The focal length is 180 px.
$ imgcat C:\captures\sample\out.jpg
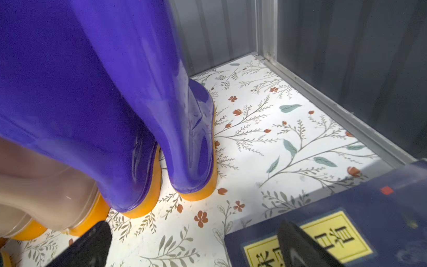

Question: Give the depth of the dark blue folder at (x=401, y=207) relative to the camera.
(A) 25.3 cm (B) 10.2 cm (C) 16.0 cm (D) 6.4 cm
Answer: C

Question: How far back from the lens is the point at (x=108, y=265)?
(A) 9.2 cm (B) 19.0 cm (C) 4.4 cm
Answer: B

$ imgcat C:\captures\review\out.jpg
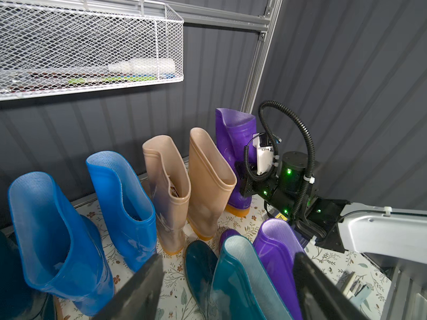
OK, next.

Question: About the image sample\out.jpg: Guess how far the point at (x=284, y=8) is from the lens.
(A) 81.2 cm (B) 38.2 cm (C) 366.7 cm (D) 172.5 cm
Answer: B

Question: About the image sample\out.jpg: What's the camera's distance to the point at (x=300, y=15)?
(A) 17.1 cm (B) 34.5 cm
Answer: B

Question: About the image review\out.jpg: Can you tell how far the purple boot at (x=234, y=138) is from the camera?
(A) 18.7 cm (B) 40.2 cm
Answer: B

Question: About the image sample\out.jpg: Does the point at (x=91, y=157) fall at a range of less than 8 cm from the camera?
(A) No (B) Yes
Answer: A

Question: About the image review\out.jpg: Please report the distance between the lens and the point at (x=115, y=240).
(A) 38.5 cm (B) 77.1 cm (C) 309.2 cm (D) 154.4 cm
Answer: A

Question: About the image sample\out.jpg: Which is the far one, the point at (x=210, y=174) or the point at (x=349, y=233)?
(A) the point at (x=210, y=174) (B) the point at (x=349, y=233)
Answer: A

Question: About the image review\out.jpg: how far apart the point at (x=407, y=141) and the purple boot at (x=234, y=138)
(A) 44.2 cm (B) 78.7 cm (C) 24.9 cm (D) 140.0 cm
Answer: A

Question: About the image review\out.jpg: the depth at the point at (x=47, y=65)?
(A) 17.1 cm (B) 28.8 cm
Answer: B

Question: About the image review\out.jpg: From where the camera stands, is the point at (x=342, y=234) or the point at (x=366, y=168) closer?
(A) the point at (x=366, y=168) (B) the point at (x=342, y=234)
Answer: B

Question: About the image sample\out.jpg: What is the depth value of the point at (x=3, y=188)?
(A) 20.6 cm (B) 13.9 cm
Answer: B

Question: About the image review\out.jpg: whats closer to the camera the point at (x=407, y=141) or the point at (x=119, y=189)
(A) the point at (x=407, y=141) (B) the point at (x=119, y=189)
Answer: B

